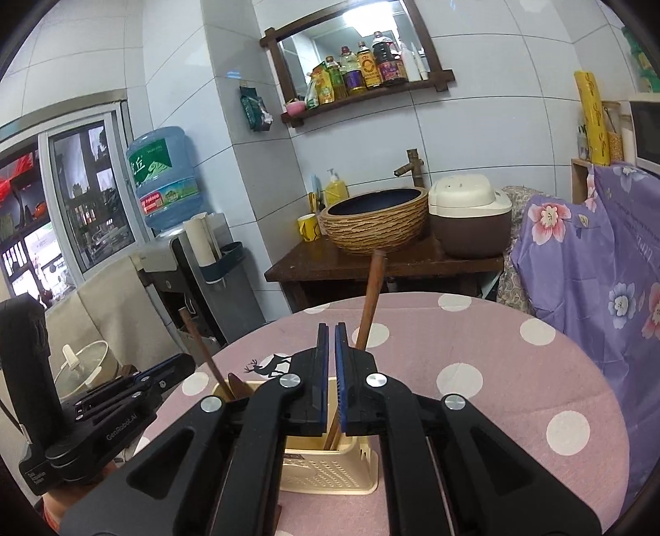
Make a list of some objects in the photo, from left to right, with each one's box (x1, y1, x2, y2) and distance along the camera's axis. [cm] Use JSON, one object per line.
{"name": "blue water jug", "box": [126, 126, 203, 232], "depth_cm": 73.9}
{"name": "paper towel roll", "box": [183, 213, 217, 267], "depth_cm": 73.5}
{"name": "cream plastic basket", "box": [280, 378, 379, 495], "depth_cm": 15.1}
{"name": "yellow mug", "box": [297, 214, 321, 242], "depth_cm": 108.0}
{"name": "woven basin", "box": [320, 187, 428, 254], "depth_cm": 68.9}
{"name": "yellow soap bottle", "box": [324, 169, 349, 207], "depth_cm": 107.0}
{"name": "dark sauce bottle", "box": [373, 42, 407, 86], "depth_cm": 69.6}
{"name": "brown and white rice cooker", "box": [429, 174, 512, 259], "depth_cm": 52.2}

